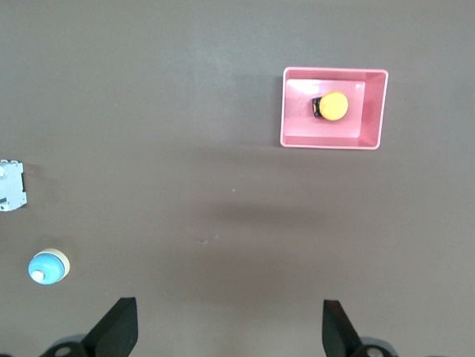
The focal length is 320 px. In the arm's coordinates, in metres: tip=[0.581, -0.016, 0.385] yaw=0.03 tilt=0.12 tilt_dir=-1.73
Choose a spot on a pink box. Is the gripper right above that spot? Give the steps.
Pink box: pixel (303, 130)
Going straight down, the gripper lands at: (250, 174)
Offset right in the picture ≈ 0.088 m
Offset up in the picture ≈ 0.072 m
Picture right, in the arm's axes = (cos(yaw), sin(yaw)) = (cos(0.03), sin(0.03)) = (1.000, 0.030)
Picture up, in the arm's axes = (-sin(yaw), cos(yaw)) = (-0.030, 1.000)
Move = offset right * picture right + offset up * picture up = 0.088 * (1.000, 0.030) + 0.072 * (-0.030, 1.000) = (0.086, 0.075) m
Goal = tip + move = (0.581, -0.016) + (0.086, 0.075) = (0.667, 0.059) m
Length of the move = sqrt(0.086^2 + 0.075^2) = 0.114 m
Lined up (within 0.02 m)? 0.114 >= 0.02, so no
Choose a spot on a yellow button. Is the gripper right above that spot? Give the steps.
Yellow button: pixel (334, 101)
Going straight down, the gripper lands at: (250, 174)
Offset right in the picture ≈ 0.118 m
Offset up in the picture ≈ 0.114 m
Picture right, in the arm's axes = (cos(yaw), sin(yaw)) = (cos(0.03), sin(0.03)) = (1.000, 0.030)
Picture up, in the arm's axes = (-sin(yaw), cos(yaw)) = (-0.030, 1.000)
Move = offset right * picture right + offset up * picture up = 0.118 * (1.000, 0.030) + 0.114 * (-0.030, 1.000) = (0.115, 0.118) m
Goal = tip + move = (0.581, -0.016) + (0.115, 0.118) = (0.696, 0.102) m
Length of the move = sqrt(0.115^2 + 0.118^2) = 0.165 m
Lined up (within 0.02 m)? 0.165 >= 0.02, so no
